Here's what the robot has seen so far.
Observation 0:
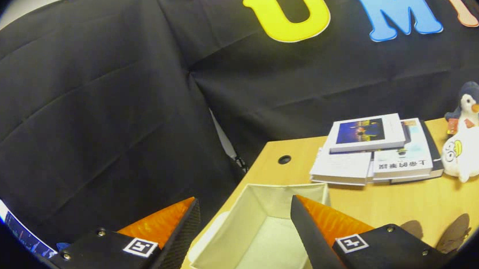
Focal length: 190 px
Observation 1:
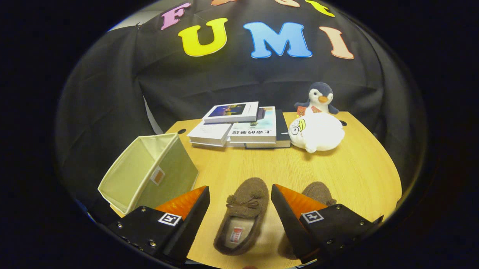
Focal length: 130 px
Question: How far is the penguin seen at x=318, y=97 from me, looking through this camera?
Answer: Approximately 390 millimetres.

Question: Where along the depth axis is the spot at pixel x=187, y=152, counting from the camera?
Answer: Approximately 490 millimetres.

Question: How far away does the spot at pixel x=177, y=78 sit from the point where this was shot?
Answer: Approximately 683 millimetres.

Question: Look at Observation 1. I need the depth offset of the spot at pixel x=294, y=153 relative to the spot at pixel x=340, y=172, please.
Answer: Approximately 112 millimetres.

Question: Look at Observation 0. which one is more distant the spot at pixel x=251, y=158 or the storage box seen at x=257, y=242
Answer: The spot at pixel x=251, y=158.

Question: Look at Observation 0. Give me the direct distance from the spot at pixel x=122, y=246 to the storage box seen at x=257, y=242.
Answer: Approximately 445 millimetres.

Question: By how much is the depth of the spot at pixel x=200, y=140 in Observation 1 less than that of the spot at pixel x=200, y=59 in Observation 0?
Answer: 396 millimetres.

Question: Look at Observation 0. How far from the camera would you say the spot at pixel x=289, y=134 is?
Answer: Approximately 876 millimetres.

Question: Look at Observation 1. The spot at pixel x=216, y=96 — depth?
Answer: Approximately 749 millimetres.

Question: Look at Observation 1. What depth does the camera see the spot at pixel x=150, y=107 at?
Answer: Approximately 818 millimetres.

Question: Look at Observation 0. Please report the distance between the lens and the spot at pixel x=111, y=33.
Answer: Approximately 578 millimetres.

